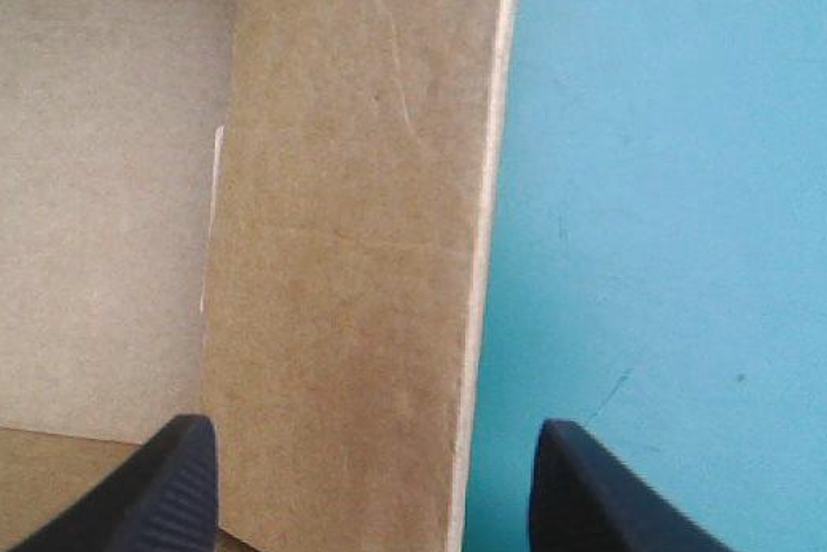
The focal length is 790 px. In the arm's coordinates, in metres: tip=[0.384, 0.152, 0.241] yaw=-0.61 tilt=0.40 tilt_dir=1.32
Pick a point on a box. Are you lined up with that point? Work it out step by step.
Box: pixel (67, 287)
Where the gripper would land: (431, 362)
Gap right in the image ≈ -0.120 m
Gap up in the image ≈ 0.023 m
Image right, in the arm's axes = (cos(yaw), sin(yaw)) = (cos(-0.61), sin(-0.61)) = (0.820, -0.573)
Image up, in the arm's axes = (-sin(yaw), cos(yaw)) = (0.573, 0.820)
Move = gap right × image right + gap up × image up = -0.120 × (0.820, -0.573) + 0.023 × (0.573, 0.820) = (-0.085, 0.088) m
Goal = tip + move = (0.384, 0.152) + (-0.085, 0.088) = (0.299, 0.240) m
Distance to move = √((-0.085)² + 0.088²) = 0.122 m
Lined up (within 0.02 m)? 0.122 ≥ 0.02, so no
